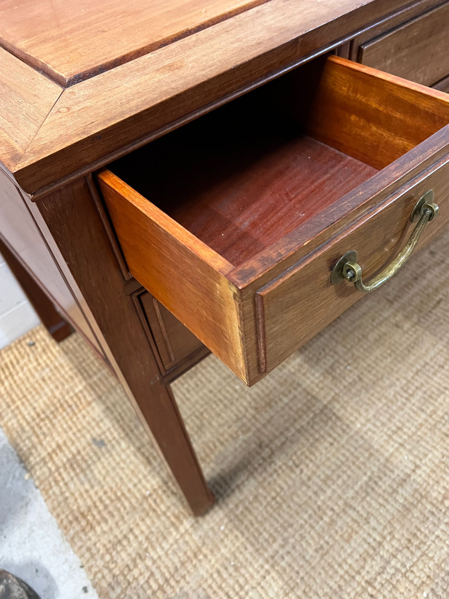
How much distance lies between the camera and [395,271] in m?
0.36

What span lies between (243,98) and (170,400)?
0.39 metres

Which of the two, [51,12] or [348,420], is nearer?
[51,12]

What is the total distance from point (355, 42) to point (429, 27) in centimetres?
13

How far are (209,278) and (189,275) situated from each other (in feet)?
0.09

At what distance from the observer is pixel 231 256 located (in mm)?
422

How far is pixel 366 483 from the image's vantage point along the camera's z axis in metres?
0.78

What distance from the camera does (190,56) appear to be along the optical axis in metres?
0.37

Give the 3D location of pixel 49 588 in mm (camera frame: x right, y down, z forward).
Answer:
(-281, 463, 726)

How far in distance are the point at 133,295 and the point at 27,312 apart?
27.6 inches

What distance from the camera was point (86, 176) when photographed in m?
0.32

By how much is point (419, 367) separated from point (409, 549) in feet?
1.10

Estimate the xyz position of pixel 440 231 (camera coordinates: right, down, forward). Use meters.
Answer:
(0.20, -0.06, 0.43)

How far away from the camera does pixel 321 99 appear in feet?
1.57

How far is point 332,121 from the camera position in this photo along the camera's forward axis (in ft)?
1.59

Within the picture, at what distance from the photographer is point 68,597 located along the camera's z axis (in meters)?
0.71

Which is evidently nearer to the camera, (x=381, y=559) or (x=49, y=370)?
(x=381, y=559)

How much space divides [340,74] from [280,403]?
0.62 meters

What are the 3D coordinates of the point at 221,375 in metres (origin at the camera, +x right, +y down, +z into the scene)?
(-0.01, 0.16, 0.95)

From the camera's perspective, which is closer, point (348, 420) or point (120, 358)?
point (120, 358)

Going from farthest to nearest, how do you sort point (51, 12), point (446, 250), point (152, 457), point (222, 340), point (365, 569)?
point (446, 250) → point (152, 457) → point (365, 569) → point (51, 12) → point (222, 340)

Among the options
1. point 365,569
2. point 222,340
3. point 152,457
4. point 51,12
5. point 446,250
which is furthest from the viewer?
point 446,250

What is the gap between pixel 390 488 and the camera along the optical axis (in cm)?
77
